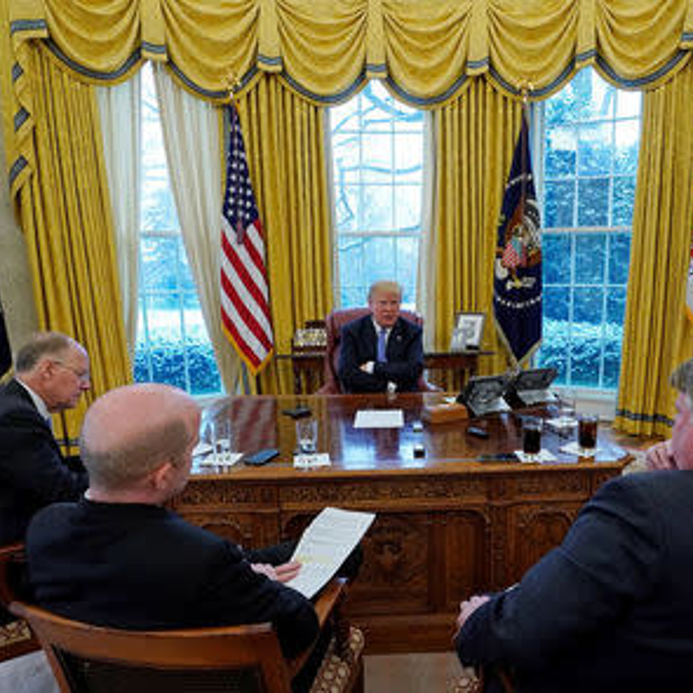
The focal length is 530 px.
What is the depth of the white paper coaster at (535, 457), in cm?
205.9
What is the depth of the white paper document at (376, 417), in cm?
257.2
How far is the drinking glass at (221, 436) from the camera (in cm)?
236.9
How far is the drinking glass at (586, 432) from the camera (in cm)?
212.5
